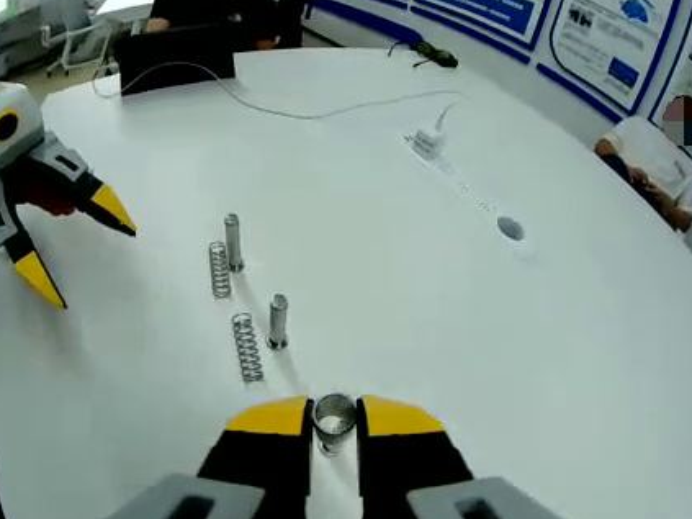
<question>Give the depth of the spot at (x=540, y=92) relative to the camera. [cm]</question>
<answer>About 172.4 cm</answer>
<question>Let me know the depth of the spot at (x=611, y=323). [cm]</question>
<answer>About 33.1 cm</answer>
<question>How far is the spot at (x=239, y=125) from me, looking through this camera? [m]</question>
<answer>About 0.455 m</answer>
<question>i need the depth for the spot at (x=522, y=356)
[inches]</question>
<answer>About 11.2 in</answer>
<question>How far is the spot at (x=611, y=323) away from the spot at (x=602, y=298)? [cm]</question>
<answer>About 3.8 cm</answer>
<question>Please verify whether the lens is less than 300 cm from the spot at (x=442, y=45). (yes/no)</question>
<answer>Yes</answer>
